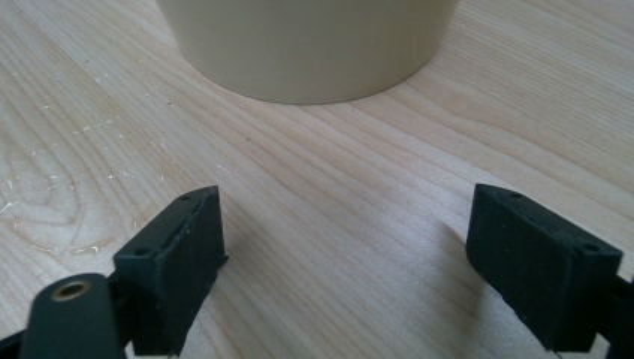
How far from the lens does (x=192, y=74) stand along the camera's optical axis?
14.1 cm

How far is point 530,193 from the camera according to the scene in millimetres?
111

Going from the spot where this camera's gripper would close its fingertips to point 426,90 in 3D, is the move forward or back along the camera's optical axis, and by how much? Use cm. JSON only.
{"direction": "forward", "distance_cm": 2.3}

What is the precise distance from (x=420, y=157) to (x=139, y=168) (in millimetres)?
102

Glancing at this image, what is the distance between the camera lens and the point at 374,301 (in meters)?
0.095

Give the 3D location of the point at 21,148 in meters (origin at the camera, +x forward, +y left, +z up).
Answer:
(0.122, 0.112, 0.011)

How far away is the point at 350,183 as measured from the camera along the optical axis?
0.374 ft

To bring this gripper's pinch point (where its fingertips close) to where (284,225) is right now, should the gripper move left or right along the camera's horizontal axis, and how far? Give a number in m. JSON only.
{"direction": "left", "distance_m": 0.019}

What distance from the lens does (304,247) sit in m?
0.103

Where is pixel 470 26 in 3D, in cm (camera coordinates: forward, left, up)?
(15.5, -7.4, 7.3)

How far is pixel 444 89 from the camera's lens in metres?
0.135

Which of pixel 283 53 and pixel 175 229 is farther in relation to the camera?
pixel 283 53

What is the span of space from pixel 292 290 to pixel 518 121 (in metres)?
0.107

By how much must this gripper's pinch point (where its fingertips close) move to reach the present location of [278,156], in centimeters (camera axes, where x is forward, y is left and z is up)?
(0.7, 2.3, 1.5)

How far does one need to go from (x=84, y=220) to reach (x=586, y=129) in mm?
186

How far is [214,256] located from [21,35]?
16.3cm

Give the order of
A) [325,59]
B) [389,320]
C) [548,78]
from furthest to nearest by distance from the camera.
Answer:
[548,78] > [325,59] > [389,320]

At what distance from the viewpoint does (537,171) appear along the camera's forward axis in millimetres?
116

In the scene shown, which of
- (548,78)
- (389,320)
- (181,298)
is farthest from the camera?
(548,78)

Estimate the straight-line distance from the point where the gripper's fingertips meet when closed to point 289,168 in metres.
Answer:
0.022

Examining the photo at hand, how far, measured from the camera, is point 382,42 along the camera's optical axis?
0.367ft

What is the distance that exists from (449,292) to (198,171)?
92mm

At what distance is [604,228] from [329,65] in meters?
0.106

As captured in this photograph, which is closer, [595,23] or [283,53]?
[283,53]

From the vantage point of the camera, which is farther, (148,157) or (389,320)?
(148,157)

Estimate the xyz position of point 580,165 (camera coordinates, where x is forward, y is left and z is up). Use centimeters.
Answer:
(11.7, -9.6, 0.5)

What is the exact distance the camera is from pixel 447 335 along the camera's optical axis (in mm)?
90
